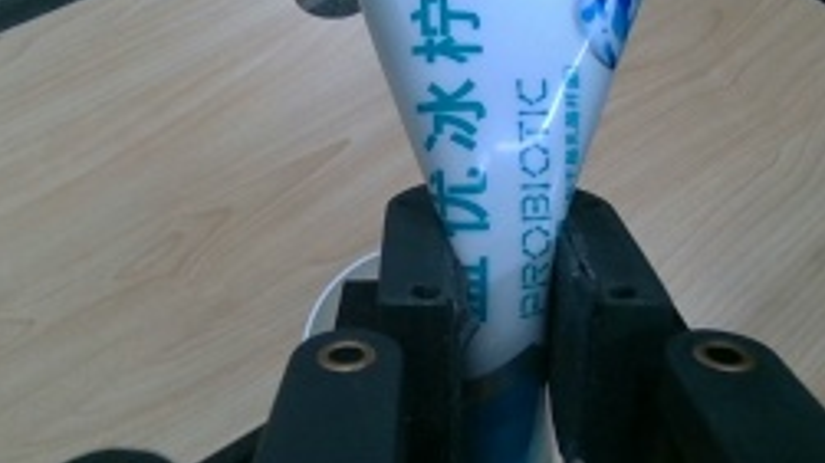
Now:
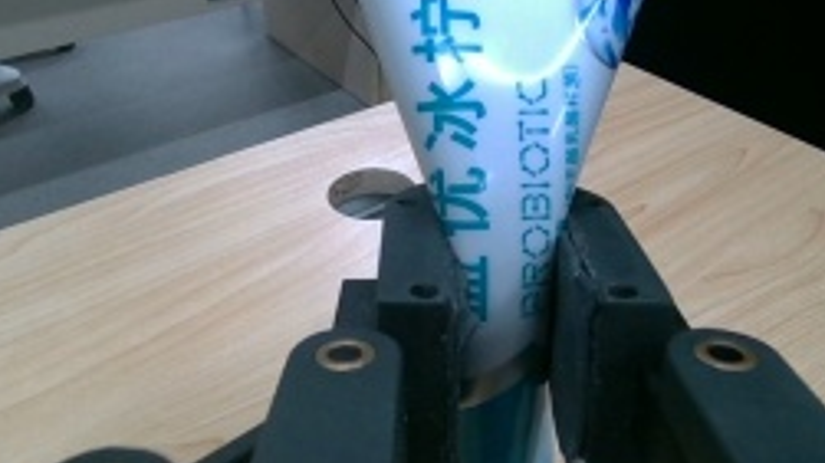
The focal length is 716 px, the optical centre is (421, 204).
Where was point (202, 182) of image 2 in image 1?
out of view
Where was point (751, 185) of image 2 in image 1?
out of view
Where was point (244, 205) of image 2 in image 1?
[220, 4]
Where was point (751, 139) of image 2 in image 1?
out of view
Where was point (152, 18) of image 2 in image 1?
out of view
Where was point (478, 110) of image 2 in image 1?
moved
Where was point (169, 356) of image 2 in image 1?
[177, 144]
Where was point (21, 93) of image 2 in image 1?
out of view
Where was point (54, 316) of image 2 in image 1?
[73, 112]
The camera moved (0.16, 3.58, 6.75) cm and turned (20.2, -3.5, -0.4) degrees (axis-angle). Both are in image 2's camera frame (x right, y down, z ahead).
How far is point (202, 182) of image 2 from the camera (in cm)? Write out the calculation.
Same point in image 1: out of view, so can't triangulate
Depth ≈ 40.6 cm
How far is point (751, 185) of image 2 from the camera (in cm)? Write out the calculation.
Same point in image 1: out of view, so can't triangulate
Depth ≈ 40.4 cm
